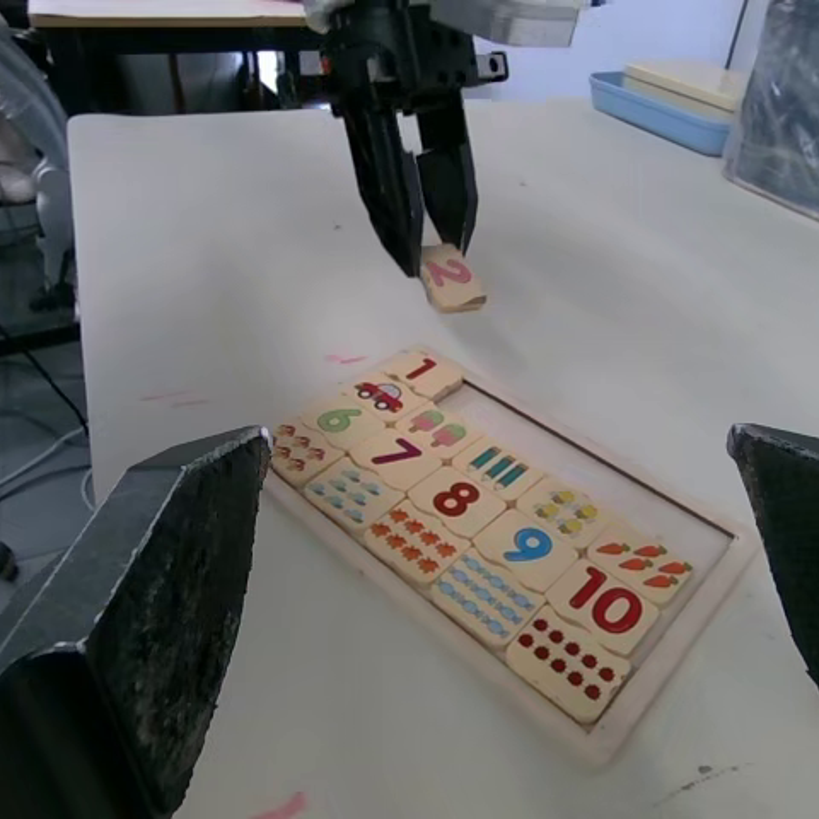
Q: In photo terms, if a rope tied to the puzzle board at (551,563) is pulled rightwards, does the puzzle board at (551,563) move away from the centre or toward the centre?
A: Away from the centre.
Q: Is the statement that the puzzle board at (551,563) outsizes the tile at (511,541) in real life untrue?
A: No.
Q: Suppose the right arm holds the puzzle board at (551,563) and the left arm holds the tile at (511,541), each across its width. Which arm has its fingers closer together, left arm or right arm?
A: Left arm.
